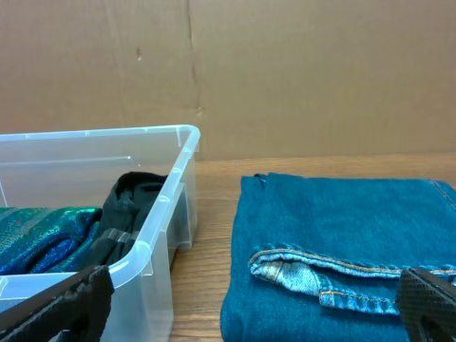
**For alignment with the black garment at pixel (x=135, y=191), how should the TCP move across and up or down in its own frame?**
You'd move 12.4 centimetres left and 8.1 centimetres down.

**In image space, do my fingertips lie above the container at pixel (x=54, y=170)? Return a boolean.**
False.

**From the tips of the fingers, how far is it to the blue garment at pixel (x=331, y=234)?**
25.3 centimetres from the fingertips.

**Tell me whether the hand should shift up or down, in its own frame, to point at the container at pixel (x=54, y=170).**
The gripper should go down.

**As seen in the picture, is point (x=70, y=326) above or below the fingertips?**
Point (x=70, y=326) appears below the fingertips in the picture.

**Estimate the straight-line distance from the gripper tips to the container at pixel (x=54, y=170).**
The container is 43.2 centimetres away.

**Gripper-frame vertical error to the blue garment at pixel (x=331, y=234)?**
Shift 12.9 centimetres down.

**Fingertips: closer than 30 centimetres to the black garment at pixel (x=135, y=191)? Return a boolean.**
true

